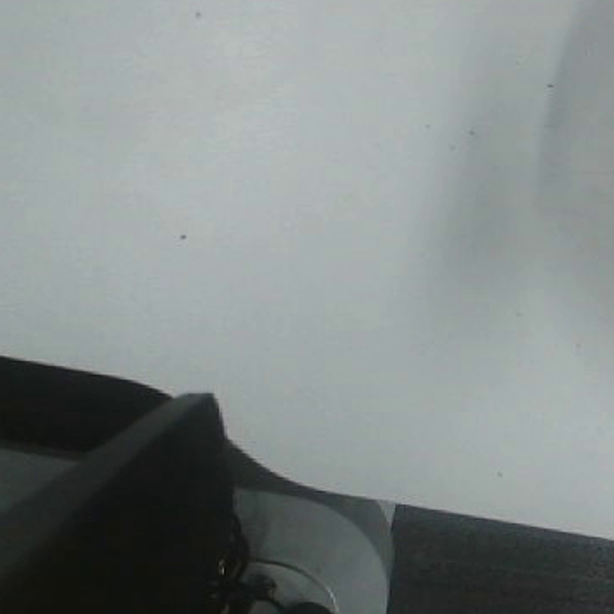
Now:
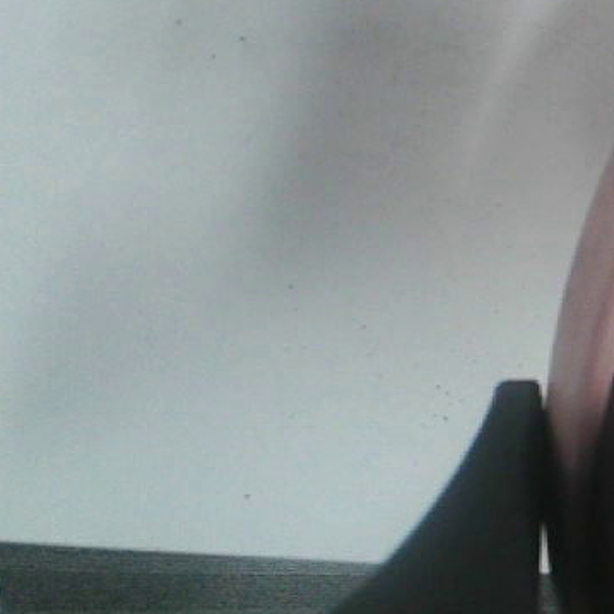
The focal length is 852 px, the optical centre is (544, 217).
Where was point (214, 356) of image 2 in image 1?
[468, 368]
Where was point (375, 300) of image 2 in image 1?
[584, 325]
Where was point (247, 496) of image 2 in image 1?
[502, 474]
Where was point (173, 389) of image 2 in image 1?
[442, 390]
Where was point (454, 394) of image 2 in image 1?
out of view
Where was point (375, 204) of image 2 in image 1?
[577, 250]
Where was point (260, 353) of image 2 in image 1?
[500, 366]
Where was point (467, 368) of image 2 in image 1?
out of view
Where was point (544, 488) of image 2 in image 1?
on the gripper
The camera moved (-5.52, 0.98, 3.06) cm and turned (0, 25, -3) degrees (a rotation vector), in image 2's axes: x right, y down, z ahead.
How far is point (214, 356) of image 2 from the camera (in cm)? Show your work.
Same point in image 1: (468, 368)
Lens distortion: small
Corrected for the turn = (468, 368) rotated by (0, -25, 3) degrees = (41, 376)
Shift in x = 41 - 214 = -173 px
Pixels from centre = 41 - 544 = -503 px
Depth = (focal length · move right - pixels from centre · move ahead) / shift = (852 · (-5.52) - (-503) · 3.06) / (-173) = (-4703.04 - (-1539.18)) / (-173) = -3163.86 / (-173) = 18.3 cm
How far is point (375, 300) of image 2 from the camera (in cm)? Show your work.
Same point in image 1: (584, 325)
Lens distortion: small
Corrected for the turn = (584, 325) rotated by (0, -25, 3) degrees = (188, 325)
Shift in x = 188 - 375 = -187 px
Pixels from centre = 188 - 544 = -356 px
Depth = (focal length · move right - pixels from centre · move ahead) / shift = (852 · (-5.52) - (-356) · 3.06) / (-187) = (-4703.04 - (-1089.36)) / (-187) = -3613.68 / (-187) = 19.3 cm
